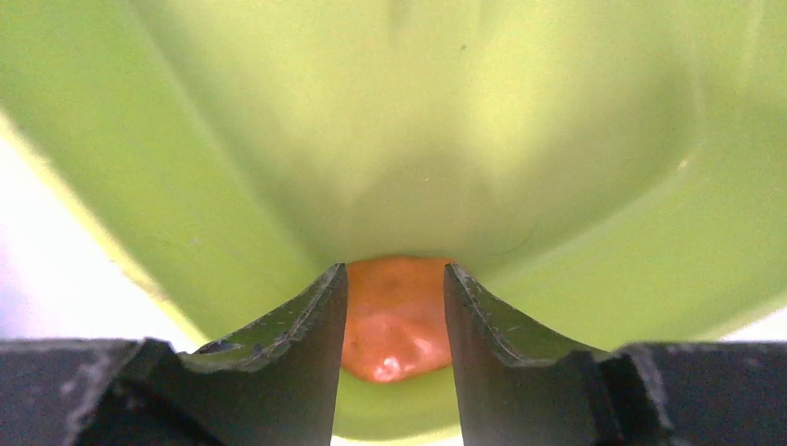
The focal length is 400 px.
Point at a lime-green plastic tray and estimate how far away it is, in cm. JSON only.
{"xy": [542, 139], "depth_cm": 21.1}
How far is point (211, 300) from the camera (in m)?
0.183
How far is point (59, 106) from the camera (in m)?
0.153
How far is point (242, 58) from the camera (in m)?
0.197
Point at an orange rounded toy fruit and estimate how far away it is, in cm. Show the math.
Location: (394, 348)
Edges: (396, 381), (397, 256)
Size in pixels = √((397 − 396)² + (381 − 256)²) = 125 px
Actual size ≈ 6.3 cm
Distance = focal length × actual size ÷ size in pixels = 400 × 6.3 ÷ 125 = 20.2 cm
